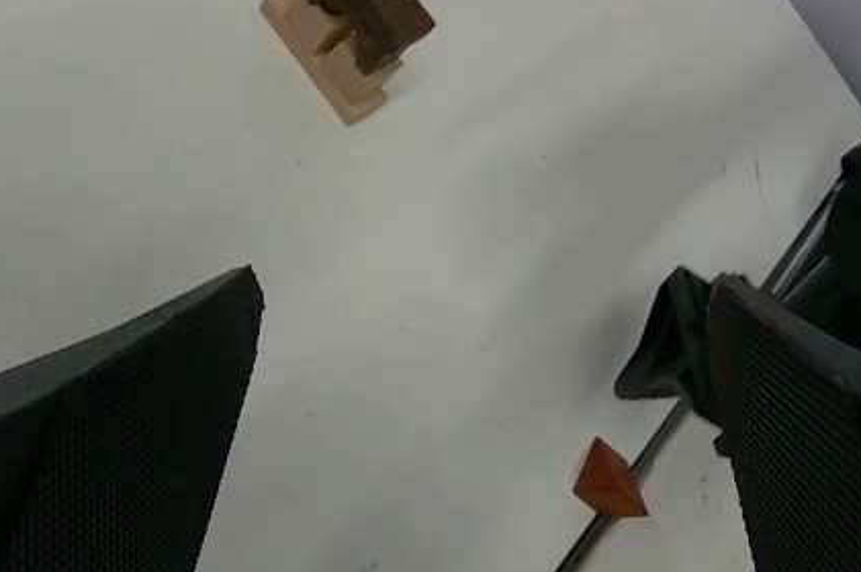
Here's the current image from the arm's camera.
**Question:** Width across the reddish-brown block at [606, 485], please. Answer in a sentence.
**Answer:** It measures about 1.8 inches.

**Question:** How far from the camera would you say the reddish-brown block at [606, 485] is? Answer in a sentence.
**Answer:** The depth is 19.3 inches.

